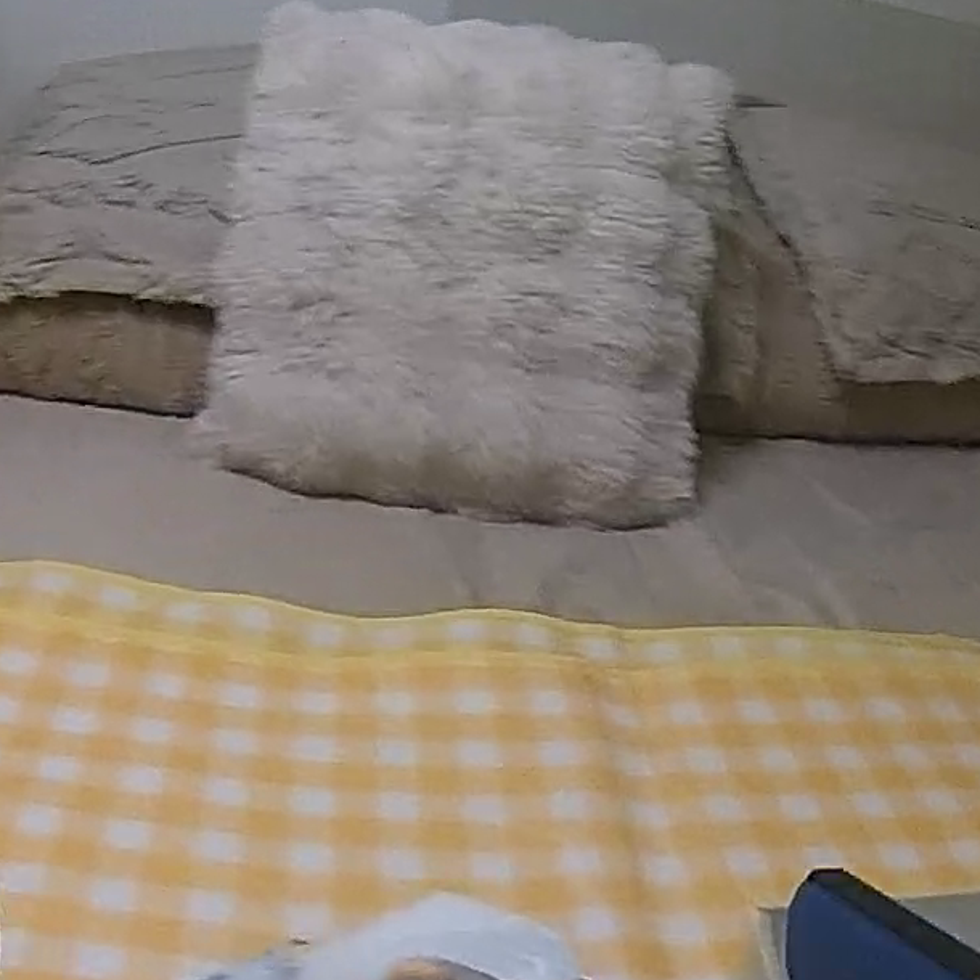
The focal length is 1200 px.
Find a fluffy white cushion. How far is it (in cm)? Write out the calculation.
Position in the image: (469, 249)
Endpoints: (224, 239), (705, 293)
Apparent span = √((705 - 224)² + (293 - 239)²) = 484 px
Real span ≈ 34.9 cm
Depth = focal length × real span / apparent span = 1200 × 34.9 / 484 = 86.5 cm
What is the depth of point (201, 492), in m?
0.821
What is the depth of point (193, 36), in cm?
115.2
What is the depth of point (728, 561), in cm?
78.4
